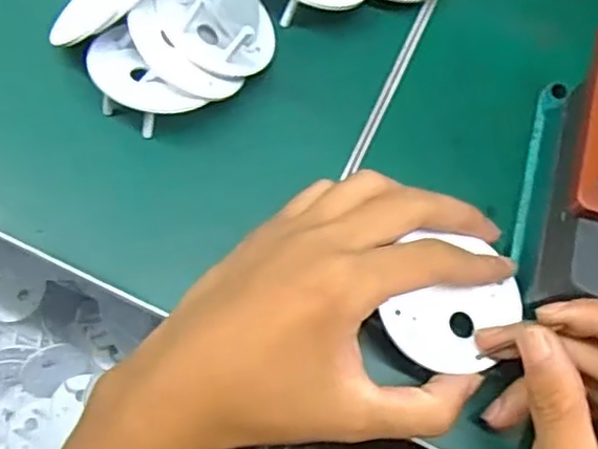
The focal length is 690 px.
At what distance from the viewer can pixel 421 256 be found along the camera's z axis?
27.1 cm

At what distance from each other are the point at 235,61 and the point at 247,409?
0.161 m

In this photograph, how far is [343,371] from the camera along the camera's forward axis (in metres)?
0.258

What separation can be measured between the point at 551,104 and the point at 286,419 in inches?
7.77

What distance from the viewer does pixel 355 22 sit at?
0.354 m

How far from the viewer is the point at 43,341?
62.3 cm

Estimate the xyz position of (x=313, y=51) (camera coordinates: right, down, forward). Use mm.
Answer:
(6, -87, 350)

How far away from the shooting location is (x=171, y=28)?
1.025 feet

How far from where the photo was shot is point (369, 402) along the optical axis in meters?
0.259

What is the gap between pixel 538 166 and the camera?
329 mm

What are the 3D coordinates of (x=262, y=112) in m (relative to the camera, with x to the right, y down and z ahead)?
(-0.018, -0.055, 0.340)

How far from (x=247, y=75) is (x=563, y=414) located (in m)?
0.199

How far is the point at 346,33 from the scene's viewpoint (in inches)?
13.91

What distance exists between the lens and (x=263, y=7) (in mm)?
348

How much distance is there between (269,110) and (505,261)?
5.18 inches

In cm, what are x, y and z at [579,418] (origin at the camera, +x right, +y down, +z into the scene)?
(9.8, 6.8, 25.0)
